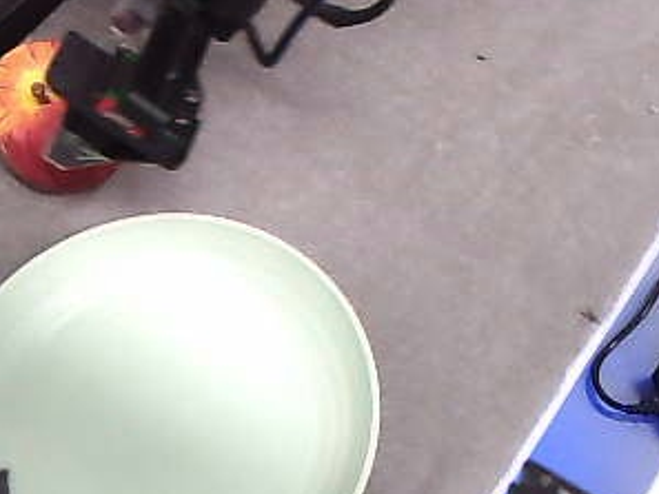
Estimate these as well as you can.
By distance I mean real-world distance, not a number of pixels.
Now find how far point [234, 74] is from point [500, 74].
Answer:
14.5 cm.
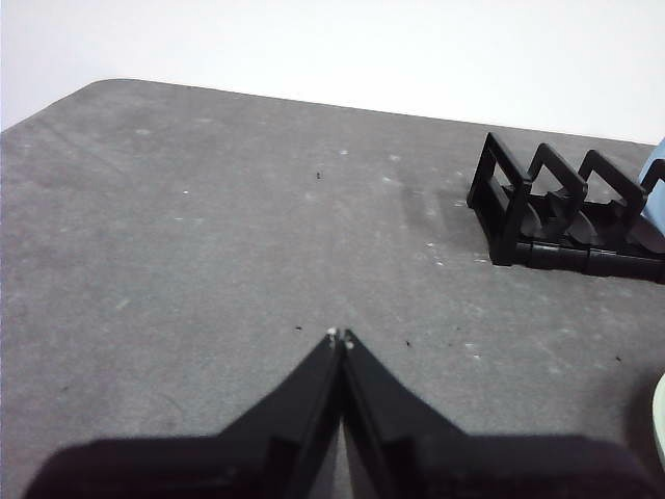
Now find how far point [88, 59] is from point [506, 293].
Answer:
68.0 cm.
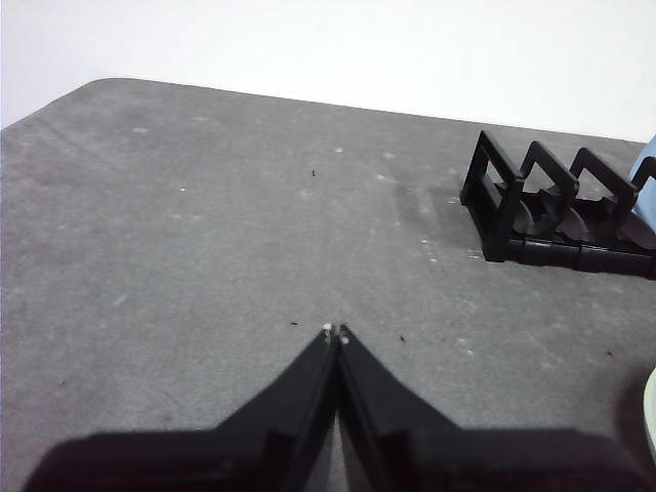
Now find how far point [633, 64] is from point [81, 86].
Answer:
81.9 cm.
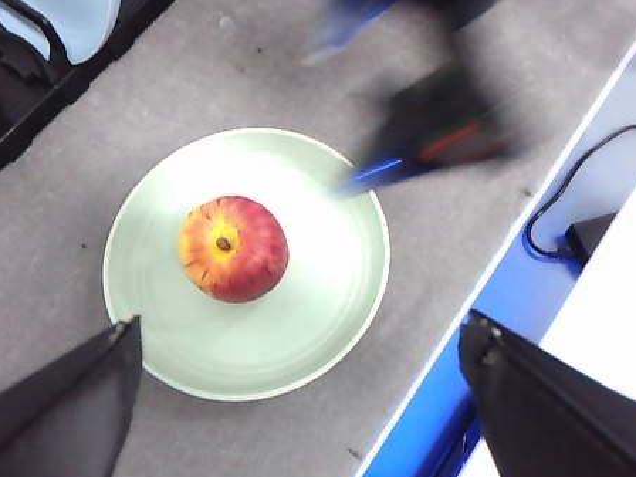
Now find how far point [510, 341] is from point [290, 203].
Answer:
37.0 cm.
